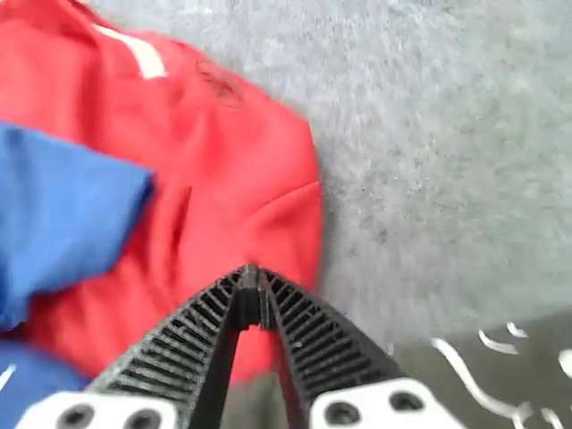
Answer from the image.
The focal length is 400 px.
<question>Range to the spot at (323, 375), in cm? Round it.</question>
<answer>8 centimeters, roughly.</answer>
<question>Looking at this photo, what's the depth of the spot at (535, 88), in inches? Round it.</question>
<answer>I'd estimate 9 inches.</answer>
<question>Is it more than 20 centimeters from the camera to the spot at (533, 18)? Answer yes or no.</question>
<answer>yes</answer>
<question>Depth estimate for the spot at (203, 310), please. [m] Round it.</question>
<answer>It's 0.11 meters away.</answer>
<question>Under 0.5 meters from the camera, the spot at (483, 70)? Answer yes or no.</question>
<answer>yes</answer>
